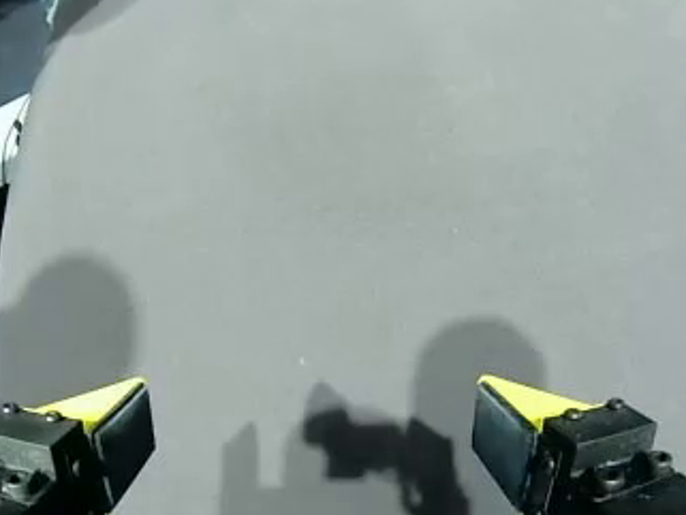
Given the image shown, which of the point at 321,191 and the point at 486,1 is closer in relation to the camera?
the point at 321,191

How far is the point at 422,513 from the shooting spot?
21.9 centimetres

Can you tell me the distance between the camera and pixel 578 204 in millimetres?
267

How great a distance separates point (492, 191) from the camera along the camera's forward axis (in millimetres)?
277

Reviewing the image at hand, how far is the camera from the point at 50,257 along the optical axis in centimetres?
30.2

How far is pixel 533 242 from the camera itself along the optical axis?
0.863 ft

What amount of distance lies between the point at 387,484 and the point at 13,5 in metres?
2.769

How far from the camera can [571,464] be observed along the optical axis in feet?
0.233

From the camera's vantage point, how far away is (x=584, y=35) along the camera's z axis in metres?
0.313

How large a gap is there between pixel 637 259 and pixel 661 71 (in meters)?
0.182

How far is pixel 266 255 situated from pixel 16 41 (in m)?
2.198

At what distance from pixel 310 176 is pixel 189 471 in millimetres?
204

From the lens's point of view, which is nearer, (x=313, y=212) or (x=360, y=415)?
(x=360, y=415)

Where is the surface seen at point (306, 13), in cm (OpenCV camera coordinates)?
(-3.0, -21.2, 35.4)

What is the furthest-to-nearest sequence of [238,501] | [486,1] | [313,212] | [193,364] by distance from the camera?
[486,1], [313,212], [193,364], [238,501]

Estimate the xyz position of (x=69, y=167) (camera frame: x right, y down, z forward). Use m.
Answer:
(-0.232, -0.074, 0.330)

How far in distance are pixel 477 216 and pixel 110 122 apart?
1.001 ft

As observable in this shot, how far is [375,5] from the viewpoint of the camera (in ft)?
1.139

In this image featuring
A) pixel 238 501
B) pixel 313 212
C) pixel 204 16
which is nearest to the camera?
pixel 238 501

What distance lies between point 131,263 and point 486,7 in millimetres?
352

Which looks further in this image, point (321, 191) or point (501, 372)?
point (321, 191)

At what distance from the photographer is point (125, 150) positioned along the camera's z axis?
0.327m

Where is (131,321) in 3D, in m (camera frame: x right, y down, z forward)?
(-0.140, 0.044, 0.277)
